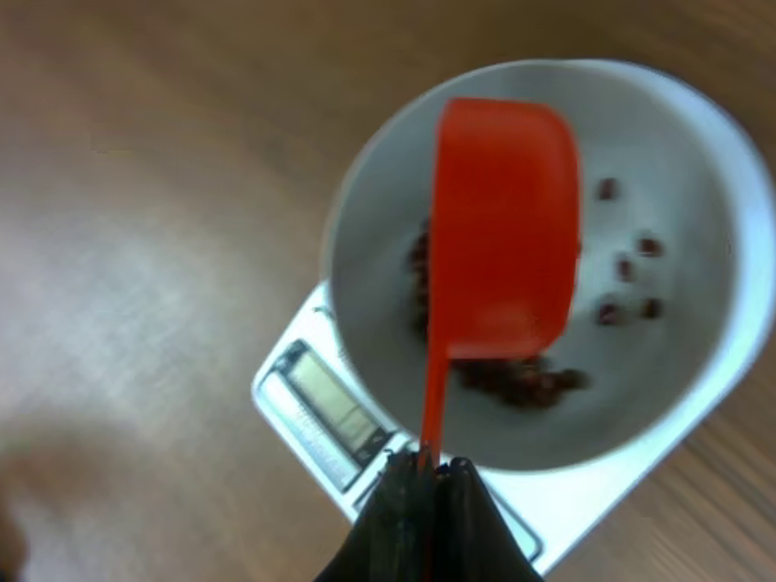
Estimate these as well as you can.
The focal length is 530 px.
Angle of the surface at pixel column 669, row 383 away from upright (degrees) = 13
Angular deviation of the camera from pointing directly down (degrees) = 26
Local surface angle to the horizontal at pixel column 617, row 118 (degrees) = 74
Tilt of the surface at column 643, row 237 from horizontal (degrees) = 19
